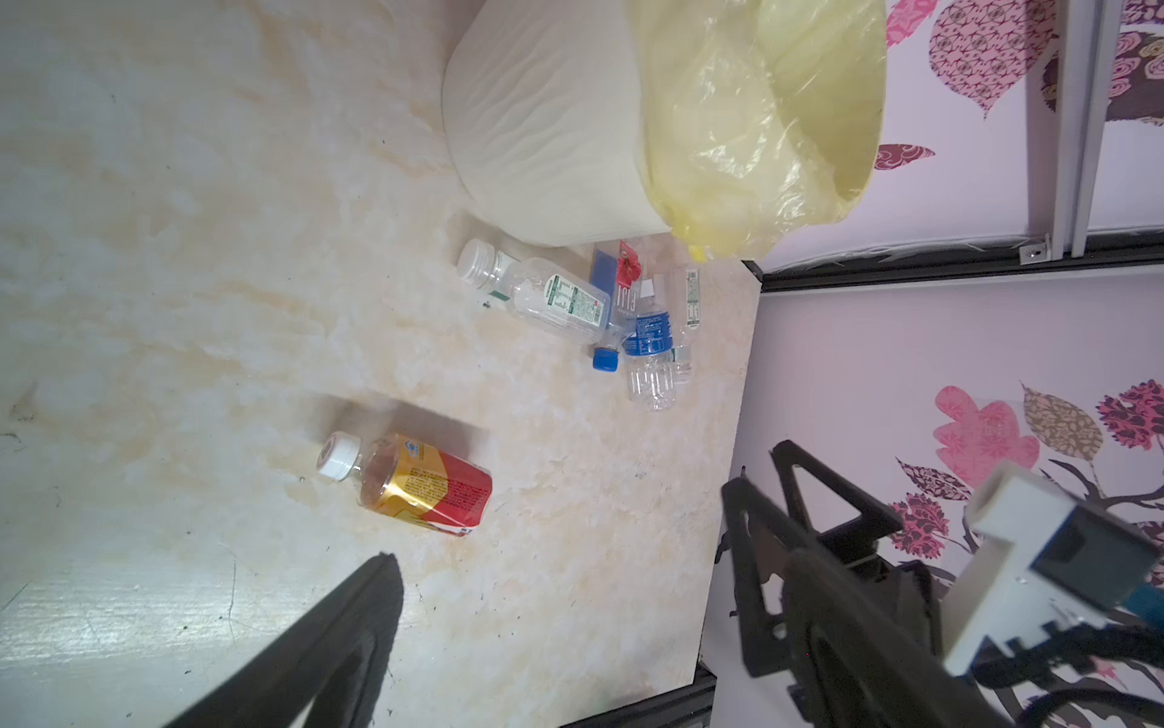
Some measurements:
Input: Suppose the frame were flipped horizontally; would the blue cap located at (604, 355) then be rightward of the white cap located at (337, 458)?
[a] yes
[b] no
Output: b
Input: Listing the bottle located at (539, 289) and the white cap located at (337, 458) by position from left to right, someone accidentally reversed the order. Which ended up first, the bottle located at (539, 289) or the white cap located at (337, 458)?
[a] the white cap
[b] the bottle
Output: b
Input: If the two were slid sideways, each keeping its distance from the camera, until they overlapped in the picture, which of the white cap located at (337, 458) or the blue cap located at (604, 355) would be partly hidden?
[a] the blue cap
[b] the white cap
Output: a
